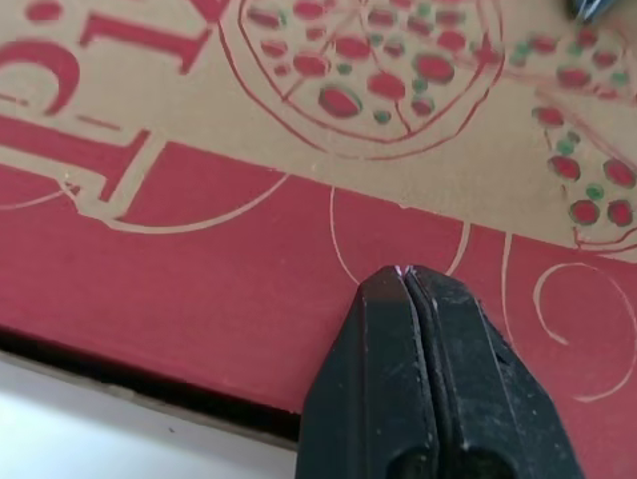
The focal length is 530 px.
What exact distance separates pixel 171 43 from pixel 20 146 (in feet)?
0.147

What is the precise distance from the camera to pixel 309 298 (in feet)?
0.334

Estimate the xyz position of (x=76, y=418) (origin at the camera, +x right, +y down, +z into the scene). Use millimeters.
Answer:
(-43, 32, 95)

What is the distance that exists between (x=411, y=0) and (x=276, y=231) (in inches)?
3.38

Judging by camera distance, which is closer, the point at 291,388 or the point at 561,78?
the point at 291,388

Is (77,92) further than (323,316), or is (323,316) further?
(77,92)

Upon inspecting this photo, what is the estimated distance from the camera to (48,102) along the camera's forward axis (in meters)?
0.128

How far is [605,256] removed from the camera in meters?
0.108

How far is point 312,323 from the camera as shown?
3.90 inches

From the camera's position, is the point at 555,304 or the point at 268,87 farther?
the point at 268,87

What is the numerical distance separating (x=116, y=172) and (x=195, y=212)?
0.85 inches

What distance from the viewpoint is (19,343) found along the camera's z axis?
0.327 ft

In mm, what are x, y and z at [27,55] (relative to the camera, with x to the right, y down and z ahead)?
(-73, -46, 135)

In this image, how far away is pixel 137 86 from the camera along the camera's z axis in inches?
5.15

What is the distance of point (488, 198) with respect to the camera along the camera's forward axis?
0.116 metres

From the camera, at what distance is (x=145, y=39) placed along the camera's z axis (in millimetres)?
139

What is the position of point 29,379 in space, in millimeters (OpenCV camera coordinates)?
(-53, 26, 99)

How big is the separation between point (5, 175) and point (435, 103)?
3.94 inches

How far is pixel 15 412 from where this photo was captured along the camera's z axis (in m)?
0.099

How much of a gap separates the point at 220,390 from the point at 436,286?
1.63 inches

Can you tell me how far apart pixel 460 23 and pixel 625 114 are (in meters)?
0.051
